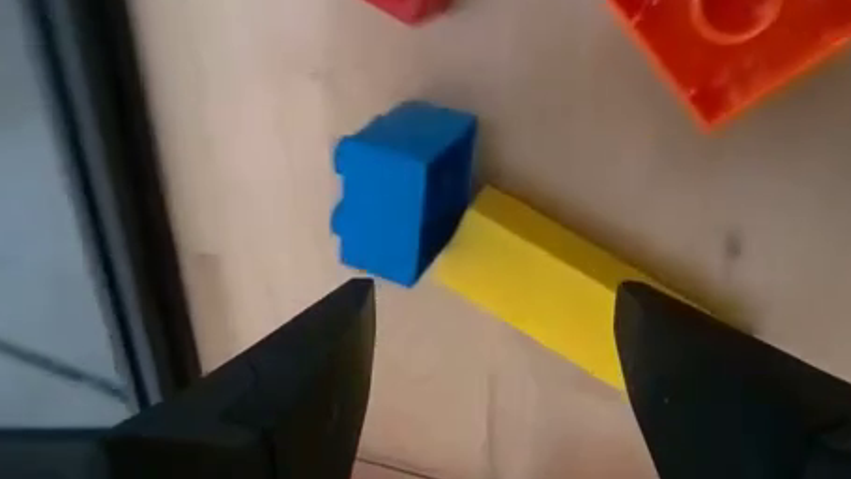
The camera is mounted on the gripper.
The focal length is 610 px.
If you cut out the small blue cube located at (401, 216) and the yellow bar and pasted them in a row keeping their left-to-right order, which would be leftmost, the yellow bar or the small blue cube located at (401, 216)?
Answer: the small blue cube
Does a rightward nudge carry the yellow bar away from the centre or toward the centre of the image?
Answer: away from the centre
